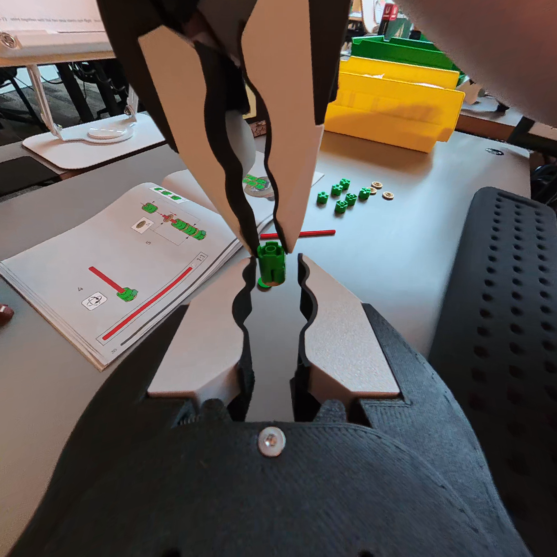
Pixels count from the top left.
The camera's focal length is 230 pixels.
### Note to self: check how much farther the spot at pixel (x=163, y=255) is from the camera than the spot at pixel (x=86, y=333). [centimeters]
5.8 cm.

### What is the depth value of the spot at pixel (x=297, y=106), in centimeters?
9.0 cm.

### From the camera, how far is the spot at pixel (x=338, y=72), in centimeters?
10.7 cm.

### In this image, which is closer: the spot at pixel (x=55, y=225) or the spot at pixel (x=98, y=303)?
The spot at pixel (x=98, y=303).

### 12 cm — is the spot at pixel (x=257, y=275) closer than that to the camera?
No.

